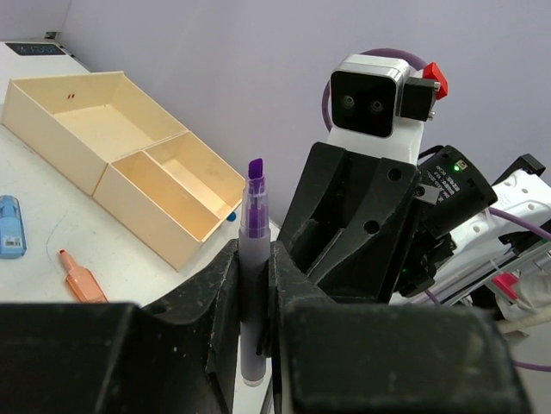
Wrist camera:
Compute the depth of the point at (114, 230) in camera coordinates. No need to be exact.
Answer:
About 0.47 meters
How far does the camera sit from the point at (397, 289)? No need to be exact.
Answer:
About 0.31 meters
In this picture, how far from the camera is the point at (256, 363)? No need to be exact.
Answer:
About 0.14 meters
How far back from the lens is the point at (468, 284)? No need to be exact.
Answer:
About 0.72 meters
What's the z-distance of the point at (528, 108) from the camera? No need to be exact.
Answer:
About 0.59 meters
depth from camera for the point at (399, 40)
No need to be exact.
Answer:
About 0.60 meters
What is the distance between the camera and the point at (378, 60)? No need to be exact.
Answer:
About 0.20 meters
